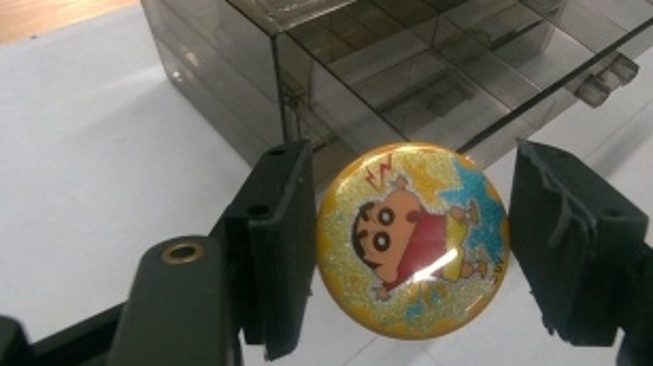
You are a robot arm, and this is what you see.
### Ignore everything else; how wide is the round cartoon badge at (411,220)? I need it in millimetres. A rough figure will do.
40

